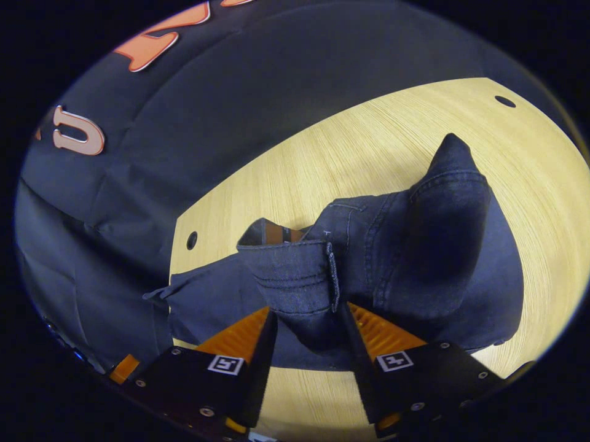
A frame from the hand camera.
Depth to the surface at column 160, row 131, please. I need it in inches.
12.4 in
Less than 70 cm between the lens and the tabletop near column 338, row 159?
yes
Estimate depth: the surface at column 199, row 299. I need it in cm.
30.4 cm
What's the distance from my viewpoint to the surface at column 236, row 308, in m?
0.258 m
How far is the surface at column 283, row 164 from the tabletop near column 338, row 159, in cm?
12.3 cm
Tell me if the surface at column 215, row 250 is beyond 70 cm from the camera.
no
